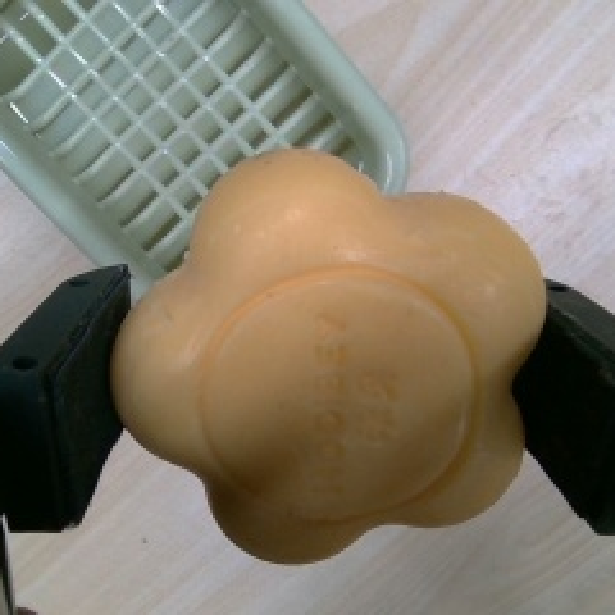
| gripper opening for the pale-orange flower-shaped soap bar (cm) | 6 |
| larger camera distance the green soap dish or the pale-orange flower-shaped soap bar | green soap dish |
| Distance (the pale-orange flower-shaped soap bar near (321, 352), the green soap dish near (116, 96)) (cm) | 12 |
